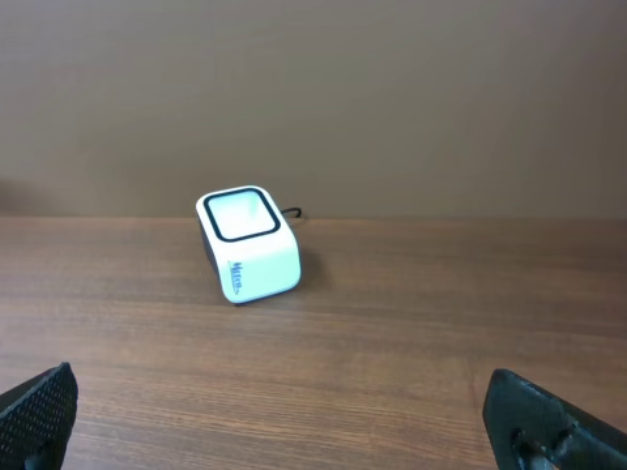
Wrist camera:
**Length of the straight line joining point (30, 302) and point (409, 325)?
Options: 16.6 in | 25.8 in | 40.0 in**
16.6 in

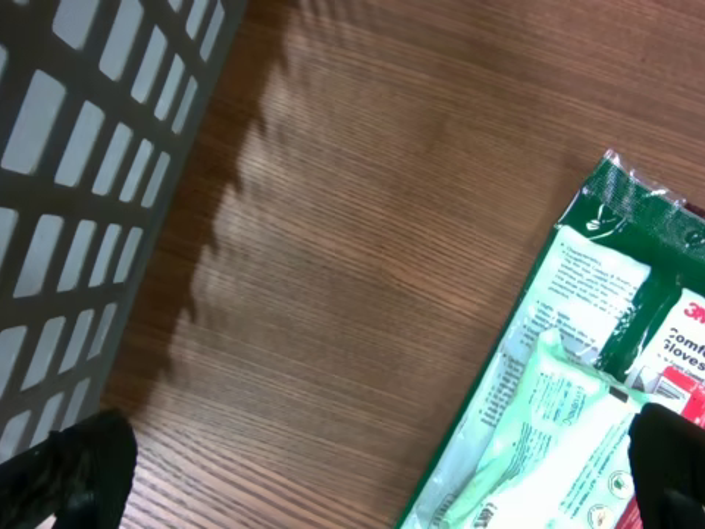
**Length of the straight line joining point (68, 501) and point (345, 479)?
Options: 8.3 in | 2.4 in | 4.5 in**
8.3 in

